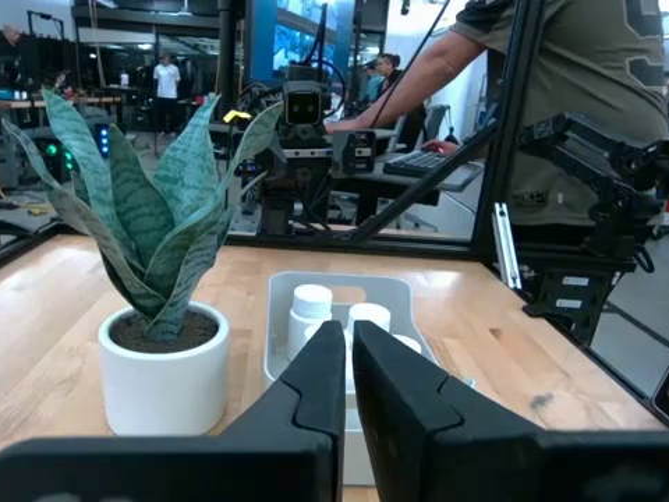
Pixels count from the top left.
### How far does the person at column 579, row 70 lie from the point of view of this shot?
84.5 cm

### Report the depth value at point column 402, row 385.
7.3 cm

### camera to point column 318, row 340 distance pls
9.2 cm

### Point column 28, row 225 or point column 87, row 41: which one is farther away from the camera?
Point column 87, row 41

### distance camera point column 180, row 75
408.7 cm

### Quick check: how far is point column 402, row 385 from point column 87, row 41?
479.4 cm

